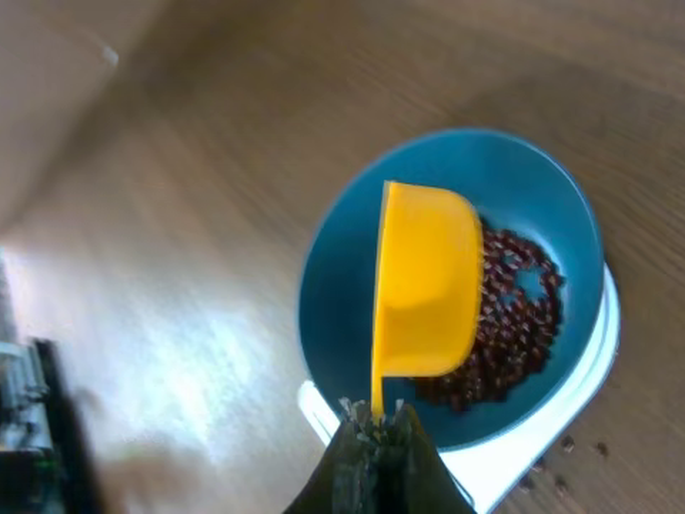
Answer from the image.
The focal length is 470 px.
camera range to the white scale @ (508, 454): 26 cm
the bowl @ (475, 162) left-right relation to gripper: right
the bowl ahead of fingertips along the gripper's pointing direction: 19 cm
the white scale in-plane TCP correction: right 7 cm, then down 14 cm
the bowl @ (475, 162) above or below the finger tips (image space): above
